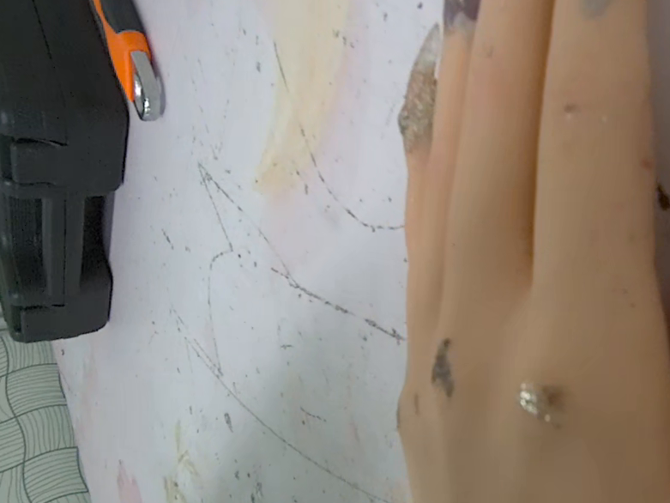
Which is nearest the camera out of pixel (496, 277) and pixel (313, 1)?
Answer: pixel (496, 277)
Distance between pixel (497, 81) and pixel (34, 489) please
Give it in cm. Just the number.
Answer: 91
Work out whether pixel (34, 489) or pixel (497, 81) is the more distant one.
Answer: pixel (34, 489)
Compared with pixel (178, 219), is pixel (92, 251) farther from the camera?
Answer: Yes
